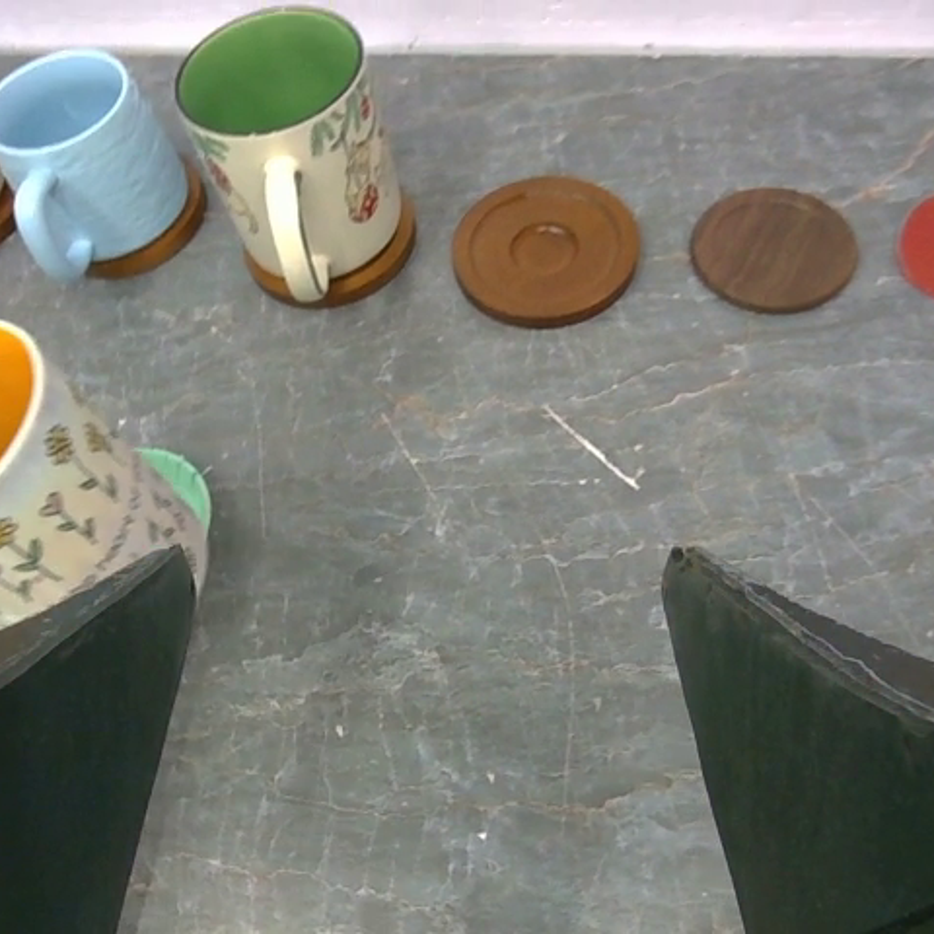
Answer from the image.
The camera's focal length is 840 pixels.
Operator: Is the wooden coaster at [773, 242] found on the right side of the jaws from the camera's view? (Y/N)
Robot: Y
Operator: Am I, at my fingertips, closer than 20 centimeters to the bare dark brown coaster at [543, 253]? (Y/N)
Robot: N
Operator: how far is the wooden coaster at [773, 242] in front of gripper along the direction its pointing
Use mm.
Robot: 319 millimeters
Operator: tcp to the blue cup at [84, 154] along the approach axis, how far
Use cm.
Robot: 35.8 centimeters
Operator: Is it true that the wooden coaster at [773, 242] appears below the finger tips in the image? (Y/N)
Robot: N
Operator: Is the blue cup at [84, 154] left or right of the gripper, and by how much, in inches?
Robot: 7.8 inches to the left
